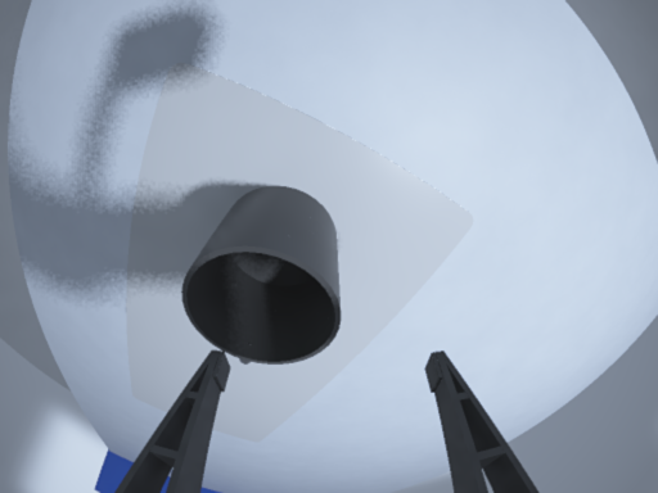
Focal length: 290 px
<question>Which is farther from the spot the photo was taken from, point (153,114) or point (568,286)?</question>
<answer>point (568,286)</answer>
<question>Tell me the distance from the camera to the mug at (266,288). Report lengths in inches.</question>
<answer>8.9 in</answer>
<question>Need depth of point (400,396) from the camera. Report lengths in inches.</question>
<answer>13.4 in</answer>
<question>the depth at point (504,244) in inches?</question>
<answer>8.6 in</answer>
